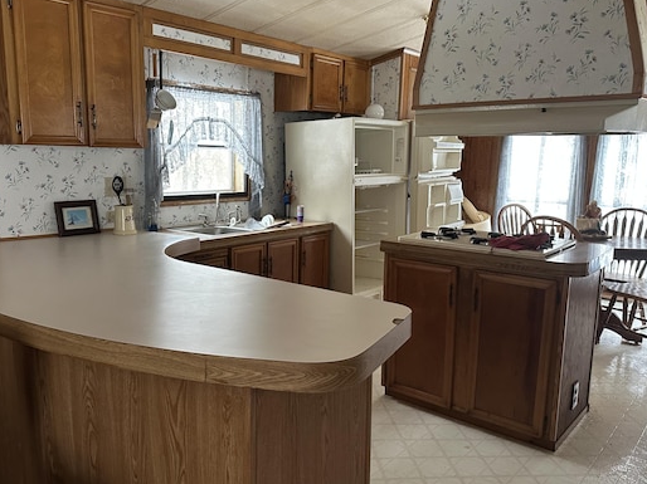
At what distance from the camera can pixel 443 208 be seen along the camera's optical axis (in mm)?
5131

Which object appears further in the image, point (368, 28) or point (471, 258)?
point (368, 28)

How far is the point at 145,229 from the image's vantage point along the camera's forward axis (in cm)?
350

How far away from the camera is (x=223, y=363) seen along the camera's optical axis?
108cm

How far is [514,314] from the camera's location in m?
2.55

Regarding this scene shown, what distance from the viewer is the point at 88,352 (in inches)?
47.3

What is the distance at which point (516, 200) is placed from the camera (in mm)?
5869

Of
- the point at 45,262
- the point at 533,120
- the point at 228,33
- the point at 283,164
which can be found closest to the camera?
the point at 45,262

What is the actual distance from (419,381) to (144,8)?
262 centimetres

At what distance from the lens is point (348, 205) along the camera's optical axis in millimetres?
4147

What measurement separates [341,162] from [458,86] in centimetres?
145

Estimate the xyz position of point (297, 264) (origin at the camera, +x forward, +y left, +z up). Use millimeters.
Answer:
(3967, 196, -170)

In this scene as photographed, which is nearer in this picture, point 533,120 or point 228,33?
point 533,120

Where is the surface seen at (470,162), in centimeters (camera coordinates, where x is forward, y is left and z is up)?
(611, -165, 89)

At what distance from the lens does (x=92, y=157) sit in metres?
3.17

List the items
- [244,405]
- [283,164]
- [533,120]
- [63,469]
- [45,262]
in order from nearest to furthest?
[244,405] → [63,469] → [45,262] → [533,120] → [283,164]

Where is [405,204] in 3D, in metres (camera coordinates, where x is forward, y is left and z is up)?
(4.75, -0.73, 0.33)

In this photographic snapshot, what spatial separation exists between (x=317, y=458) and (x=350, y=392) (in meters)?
0.20

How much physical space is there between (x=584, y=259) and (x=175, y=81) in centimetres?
272

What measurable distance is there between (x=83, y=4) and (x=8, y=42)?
46 centimetres

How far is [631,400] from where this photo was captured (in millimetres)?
3182

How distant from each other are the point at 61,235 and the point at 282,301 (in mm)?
2014
